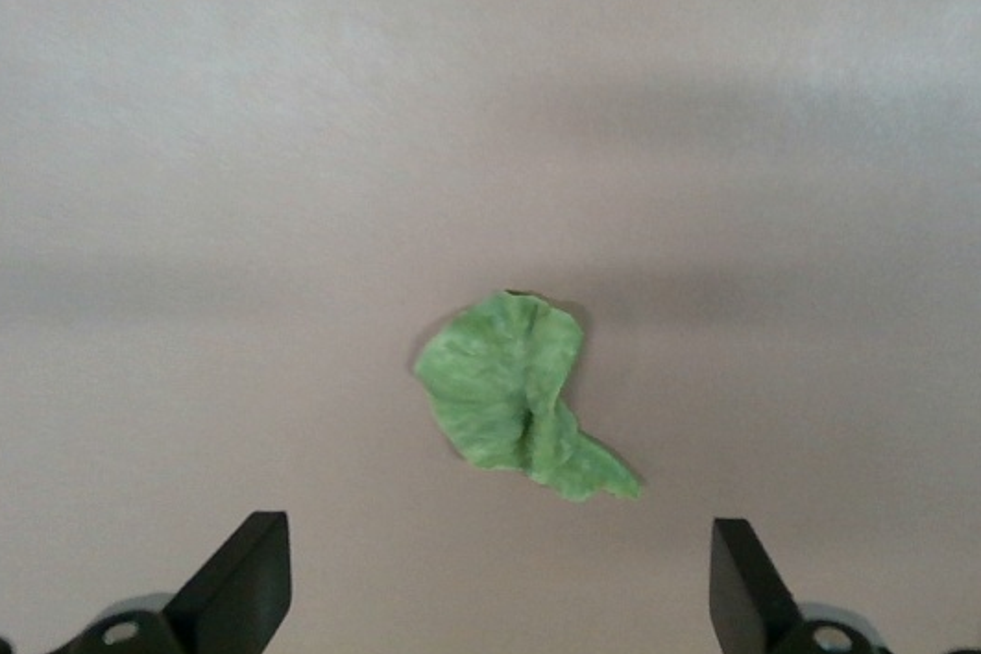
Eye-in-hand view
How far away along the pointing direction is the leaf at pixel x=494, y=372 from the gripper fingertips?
~230mm
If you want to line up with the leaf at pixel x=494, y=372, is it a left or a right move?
left
